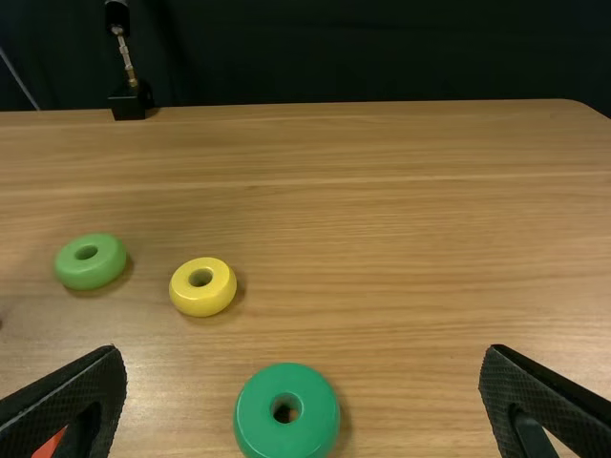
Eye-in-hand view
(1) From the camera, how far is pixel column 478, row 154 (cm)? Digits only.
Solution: 45.6
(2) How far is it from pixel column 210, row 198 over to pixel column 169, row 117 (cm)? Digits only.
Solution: 23.6
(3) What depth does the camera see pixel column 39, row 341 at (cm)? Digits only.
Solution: 25.8
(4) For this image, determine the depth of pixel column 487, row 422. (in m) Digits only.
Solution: 0.212
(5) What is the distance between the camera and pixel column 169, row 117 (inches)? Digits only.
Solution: 21.8
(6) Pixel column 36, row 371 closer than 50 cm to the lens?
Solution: Yes
